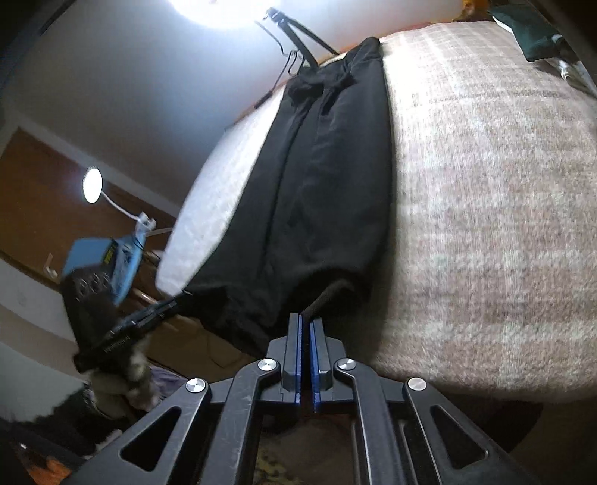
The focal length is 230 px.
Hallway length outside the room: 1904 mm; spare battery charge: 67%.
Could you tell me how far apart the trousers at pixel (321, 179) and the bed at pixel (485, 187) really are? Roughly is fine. Around 128 millimeters.
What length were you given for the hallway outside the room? 1904 mm.
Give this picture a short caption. A pair of black trousers laid out over a checked bed cover.
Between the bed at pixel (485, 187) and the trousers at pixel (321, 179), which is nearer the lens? the bed
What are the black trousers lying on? The bed with the checked cover.
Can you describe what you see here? My open gripper is in front of a bed with a beige and white checked cover and dark trousers laid on it, with lit lamps and another gripper-like device off to the left.
